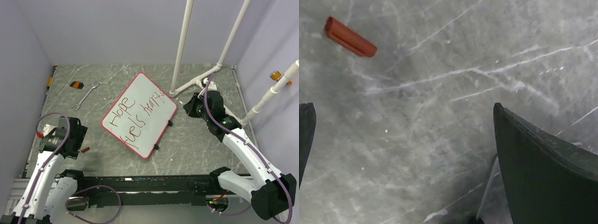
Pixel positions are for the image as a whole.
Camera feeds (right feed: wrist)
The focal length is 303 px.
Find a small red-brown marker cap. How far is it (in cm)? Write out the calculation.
Pixel: (351, 37)
Endpoints: (325, 23), (373, 56)
Size in pixels = √((373 - 325)² + (56 - 23)²) = 58 px
Real size ≈ 4.2 cm
Distance = focal length · real size / size in pixels = 303 · 4.2 / 58 = 21.9 cm
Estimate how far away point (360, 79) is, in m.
0.247
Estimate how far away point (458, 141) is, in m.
0.323
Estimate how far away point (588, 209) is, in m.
0.067
